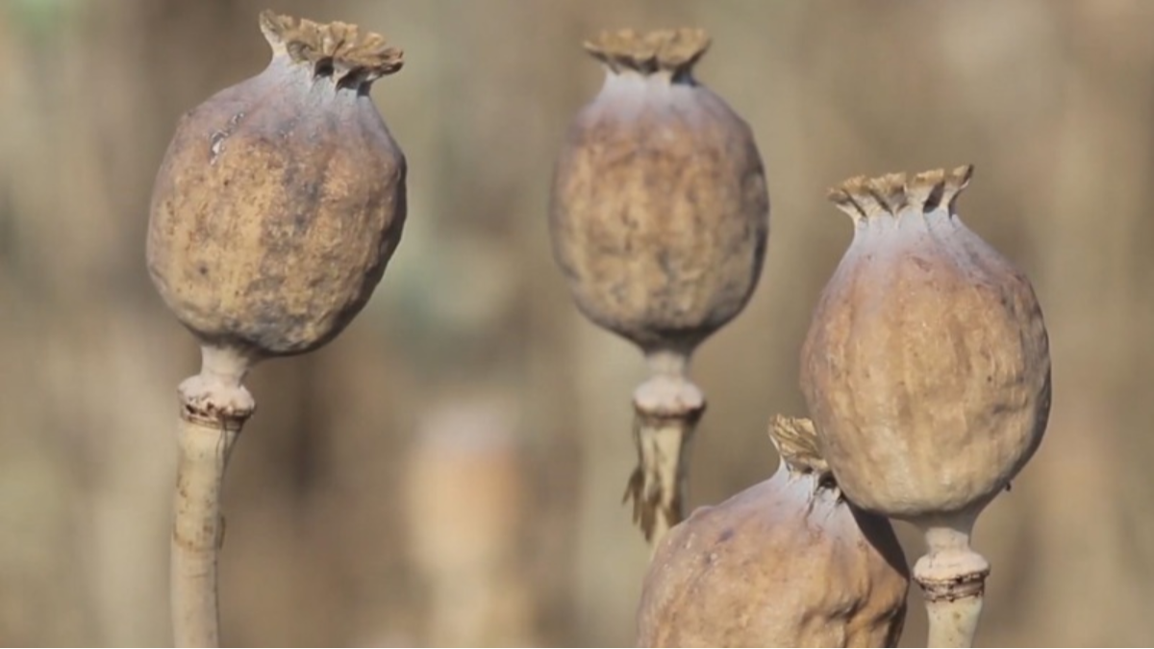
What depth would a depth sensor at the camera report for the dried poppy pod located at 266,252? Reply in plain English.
I'd say 0.584 metres.

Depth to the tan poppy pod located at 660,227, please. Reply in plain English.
Close to 0.647 metres.

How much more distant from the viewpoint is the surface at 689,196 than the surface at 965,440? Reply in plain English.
0.090 metres more distance.

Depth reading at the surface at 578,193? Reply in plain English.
Approximately 0.651 metres.

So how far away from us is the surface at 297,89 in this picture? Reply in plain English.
Estimated at 0.590 metres.

